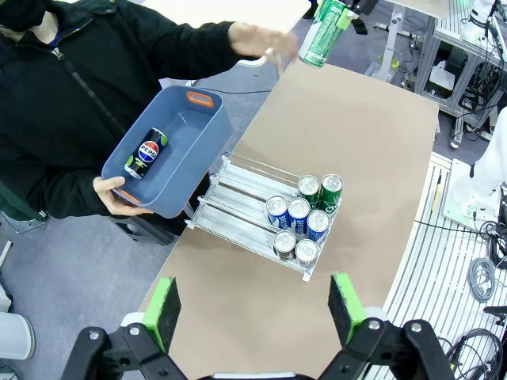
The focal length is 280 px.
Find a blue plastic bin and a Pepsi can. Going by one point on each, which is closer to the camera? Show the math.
Blue plastic bin: at (191, 115), depth ≈ 70.6 cm
Pepsi can: at (154, 142), depth ≈ 63.4 cm
Compare the depths: 63.4 < 70.6
Closer: Pepsi can
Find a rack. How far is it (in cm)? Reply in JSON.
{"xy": [231, 210], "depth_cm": 82.0}
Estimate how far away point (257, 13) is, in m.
1.239
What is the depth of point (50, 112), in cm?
50.0
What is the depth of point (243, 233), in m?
0.785
